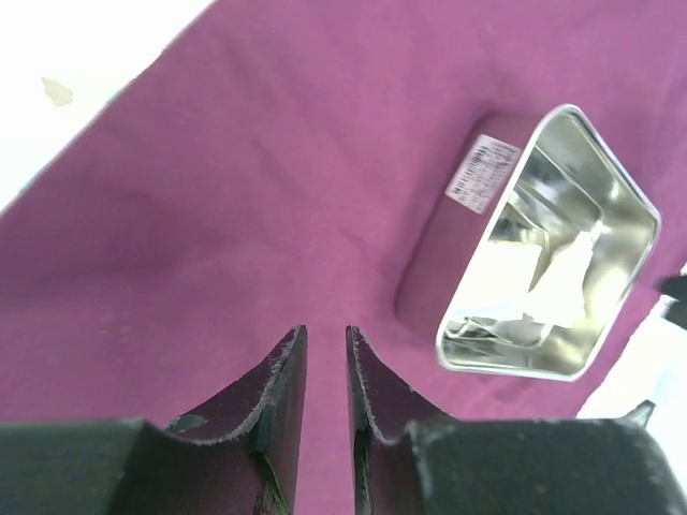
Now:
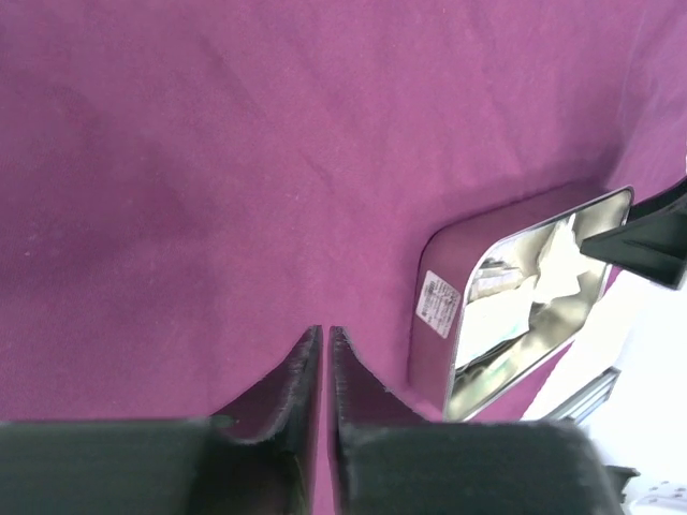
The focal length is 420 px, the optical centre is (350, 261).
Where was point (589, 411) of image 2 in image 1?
hidden
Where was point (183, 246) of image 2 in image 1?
[229, 316]
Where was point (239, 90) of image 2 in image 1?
[283, 178]
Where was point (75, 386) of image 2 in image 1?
hidden
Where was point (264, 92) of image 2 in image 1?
[305, 178]
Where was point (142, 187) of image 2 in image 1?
[196, 269]
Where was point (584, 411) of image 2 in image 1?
hidden
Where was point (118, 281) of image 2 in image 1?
[173, 351]
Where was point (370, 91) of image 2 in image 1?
[401, 166]
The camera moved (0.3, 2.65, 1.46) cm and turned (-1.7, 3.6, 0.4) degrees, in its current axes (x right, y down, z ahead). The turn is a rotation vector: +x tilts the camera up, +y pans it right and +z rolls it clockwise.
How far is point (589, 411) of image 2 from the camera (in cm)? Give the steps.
Match in image 1: hidden, so can't triangulate
Depth ≈ 80.7 cm
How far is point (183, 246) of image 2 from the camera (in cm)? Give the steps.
Match in image 1: (229, 316)
Lens distortion: small
Without the rotation = (229, 316) rotated by (1.7, -3.6, -0.4) degrees = (201, 305)
Parallax in y = 305 − 246 = 59 px
Pixels from centre = 305 − 261 = 44 px
Depth = (focal length × move down − pixels from centre × move ahead) ÷ parallax = (420 × 2.65 − 44 × 1.46) ÷ 59 = (1113 − 64.24) ÷ 59 = 1048.76 ÷ 59 = 17.8 cm
